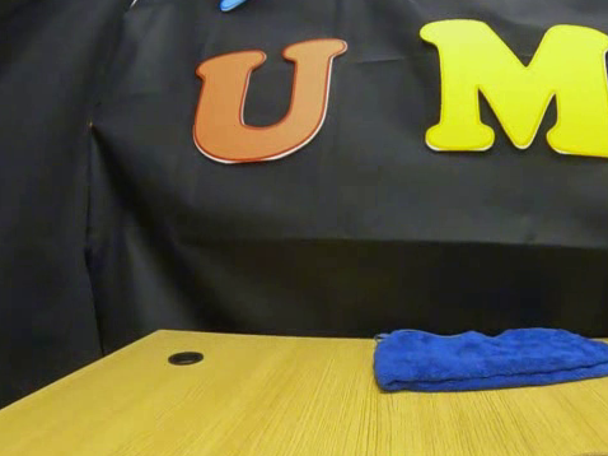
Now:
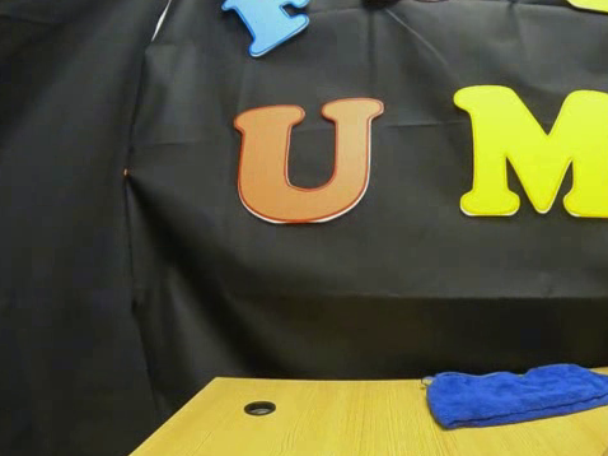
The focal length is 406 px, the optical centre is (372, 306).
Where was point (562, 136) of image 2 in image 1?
[543, 69]
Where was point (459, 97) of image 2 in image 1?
[426, 31]
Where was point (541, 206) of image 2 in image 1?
[520, 142]
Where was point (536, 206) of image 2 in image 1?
[514, 141]
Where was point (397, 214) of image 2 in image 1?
[355, 151]
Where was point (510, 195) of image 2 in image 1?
[483, 128]
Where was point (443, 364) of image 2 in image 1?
[404, 320]
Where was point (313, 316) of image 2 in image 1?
[260, 264]
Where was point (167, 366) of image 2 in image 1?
[116, 316]
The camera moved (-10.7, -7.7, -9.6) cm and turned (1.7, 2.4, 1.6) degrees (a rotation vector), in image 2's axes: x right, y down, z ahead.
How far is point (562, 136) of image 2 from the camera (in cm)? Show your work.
Match in image 1: (543, 69)
Lens distortion: too large to triangulate
Depth ≈ 64.6 cm
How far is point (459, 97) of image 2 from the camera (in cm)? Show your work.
Match in image 1: (426, 31)
Lens distortion: too large to triangulate
Depth ≈ 66.8 cm
